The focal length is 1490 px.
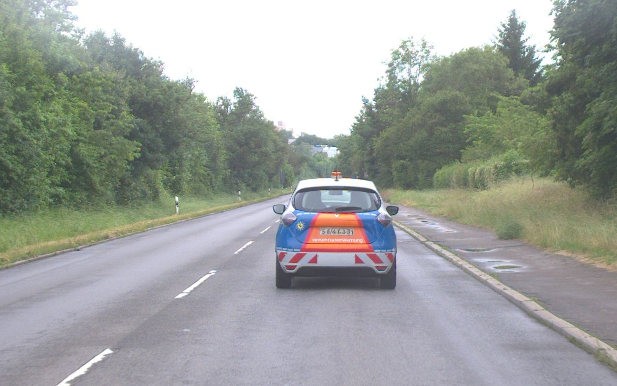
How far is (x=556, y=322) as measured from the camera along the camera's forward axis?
16001 mm

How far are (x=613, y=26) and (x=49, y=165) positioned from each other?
24.6 m

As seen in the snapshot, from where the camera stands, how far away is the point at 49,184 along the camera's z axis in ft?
178

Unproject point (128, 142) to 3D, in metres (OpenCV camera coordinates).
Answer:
(-7.56, -2.12, 62.88)

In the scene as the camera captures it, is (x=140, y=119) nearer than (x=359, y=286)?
No

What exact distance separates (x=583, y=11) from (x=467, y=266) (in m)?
12.2

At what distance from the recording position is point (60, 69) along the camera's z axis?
55.7m

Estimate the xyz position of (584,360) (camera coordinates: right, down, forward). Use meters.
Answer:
(2.40, 1.44, 12.93)

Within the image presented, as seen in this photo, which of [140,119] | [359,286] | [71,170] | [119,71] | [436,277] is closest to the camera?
[359,286]

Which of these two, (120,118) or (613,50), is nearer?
(613,50)

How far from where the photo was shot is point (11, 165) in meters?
49.7

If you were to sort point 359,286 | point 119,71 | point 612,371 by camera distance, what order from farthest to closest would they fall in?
point 119,71, point 359,286, point 612,371

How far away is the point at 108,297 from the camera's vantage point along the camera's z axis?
19.7 m

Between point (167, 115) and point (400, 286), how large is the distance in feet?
185

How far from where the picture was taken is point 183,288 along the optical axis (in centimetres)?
2075

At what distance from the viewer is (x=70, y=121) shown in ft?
174

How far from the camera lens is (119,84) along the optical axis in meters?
62.9

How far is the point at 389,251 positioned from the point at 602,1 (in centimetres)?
1844

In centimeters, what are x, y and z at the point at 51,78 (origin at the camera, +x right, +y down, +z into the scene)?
(-921, -406, 5347)

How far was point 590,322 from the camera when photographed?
15629 mm

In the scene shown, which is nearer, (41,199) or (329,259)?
(329,259)

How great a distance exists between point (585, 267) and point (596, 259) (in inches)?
71.8

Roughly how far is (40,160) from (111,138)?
1069 centimetres
